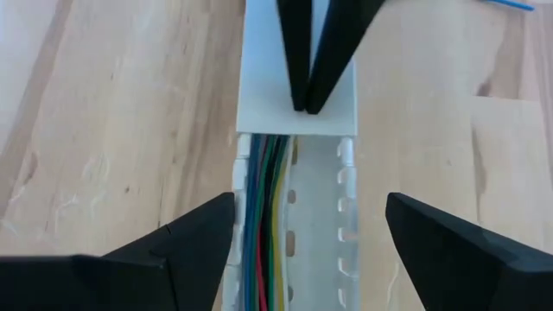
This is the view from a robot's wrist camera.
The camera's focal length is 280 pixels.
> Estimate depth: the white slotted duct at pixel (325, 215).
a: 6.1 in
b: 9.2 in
a
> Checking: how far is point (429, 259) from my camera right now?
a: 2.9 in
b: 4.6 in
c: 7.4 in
a
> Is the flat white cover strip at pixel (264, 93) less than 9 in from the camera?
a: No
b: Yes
b
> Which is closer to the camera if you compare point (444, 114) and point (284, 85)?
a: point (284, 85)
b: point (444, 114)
a
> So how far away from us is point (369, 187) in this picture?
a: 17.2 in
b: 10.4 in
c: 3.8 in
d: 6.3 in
d
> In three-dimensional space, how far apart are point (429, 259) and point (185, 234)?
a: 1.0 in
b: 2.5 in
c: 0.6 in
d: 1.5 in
b
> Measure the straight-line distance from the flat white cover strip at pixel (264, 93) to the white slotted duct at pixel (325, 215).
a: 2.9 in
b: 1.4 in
a
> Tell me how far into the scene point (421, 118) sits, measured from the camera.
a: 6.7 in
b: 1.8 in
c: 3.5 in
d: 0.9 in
a
